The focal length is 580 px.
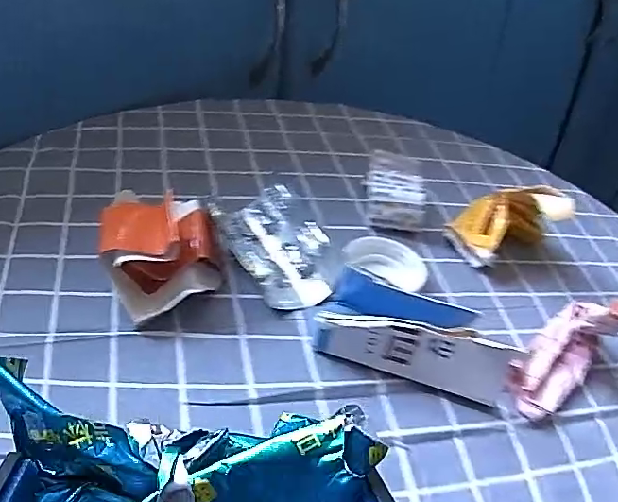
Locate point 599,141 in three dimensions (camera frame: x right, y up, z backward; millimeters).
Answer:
(703, 275, -1259)

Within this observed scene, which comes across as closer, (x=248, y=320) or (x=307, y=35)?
(x=248, y=320)

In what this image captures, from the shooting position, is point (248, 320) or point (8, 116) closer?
point (248, 320)

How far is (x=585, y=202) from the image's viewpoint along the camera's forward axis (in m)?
0.40

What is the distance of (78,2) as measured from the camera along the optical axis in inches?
12.70

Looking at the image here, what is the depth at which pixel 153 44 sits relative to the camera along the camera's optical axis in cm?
37.9

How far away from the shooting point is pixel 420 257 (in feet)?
1.01

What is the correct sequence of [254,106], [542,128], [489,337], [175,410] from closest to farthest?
[175,410]
[489,337]
[254,106]
[542,128]

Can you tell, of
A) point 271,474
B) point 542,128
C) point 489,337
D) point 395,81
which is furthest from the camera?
point 542,128

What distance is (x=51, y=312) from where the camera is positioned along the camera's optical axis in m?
0.23

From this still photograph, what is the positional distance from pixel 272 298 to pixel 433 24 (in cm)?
44.3

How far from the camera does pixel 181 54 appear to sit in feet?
1.31

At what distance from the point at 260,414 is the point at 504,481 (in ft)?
0.33

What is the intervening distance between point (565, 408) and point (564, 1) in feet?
2.48

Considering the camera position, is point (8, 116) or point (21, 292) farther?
point (8, 116)

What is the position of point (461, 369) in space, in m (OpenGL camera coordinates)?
(0.063, -0.046, -0.229)

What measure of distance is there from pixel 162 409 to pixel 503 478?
0.14m

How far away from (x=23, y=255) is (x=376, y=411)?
0.18 m

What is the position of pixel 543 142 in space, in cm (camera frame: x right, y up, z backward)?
(43.6, 20.5, -100.2)

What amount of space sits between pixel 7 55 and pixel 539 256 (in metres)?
0.34

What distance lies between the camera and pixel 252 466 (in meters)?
0.10

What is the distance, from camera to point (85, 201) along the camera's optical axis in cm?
29.8

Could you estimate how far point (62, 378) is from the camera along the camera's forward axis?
209 millimetres
